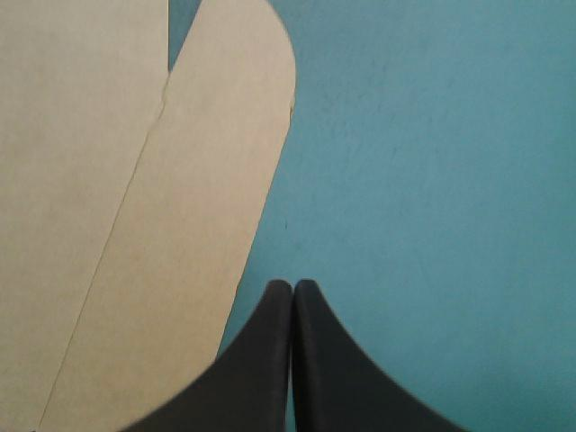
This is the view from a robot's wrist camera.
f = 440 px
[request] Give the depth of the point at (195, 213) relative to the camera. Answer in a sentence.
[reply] From where the picture was taken, the point at (195, 213) is about 333 millimeters away.
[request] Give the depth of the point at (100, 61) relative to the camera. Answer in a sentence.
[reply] The distance between the lens and the point at (100, 61) is 333 millimeters.
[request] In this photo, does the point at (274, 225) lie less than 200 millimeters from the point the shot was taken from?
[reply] No
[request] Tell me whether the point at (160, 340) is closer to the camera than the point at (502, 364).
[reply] Yes
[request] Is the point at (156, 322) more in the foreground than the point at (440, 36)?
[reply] Yes
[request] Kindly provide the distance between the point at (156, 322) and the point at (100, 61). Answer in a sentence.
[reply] A straight line from the point at (156, 322) to the point at (100, 61) would be 196 millimeters long.
